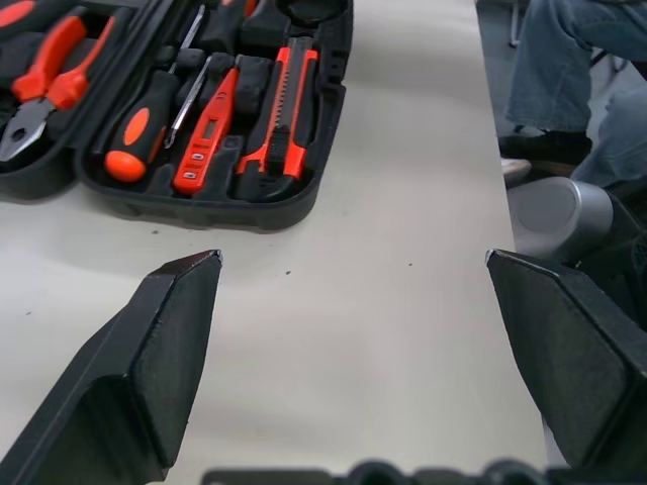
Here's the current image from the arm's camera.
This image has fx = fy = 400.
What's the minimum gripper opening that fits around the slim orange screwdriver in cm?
I'd put it at 1.8 cm.

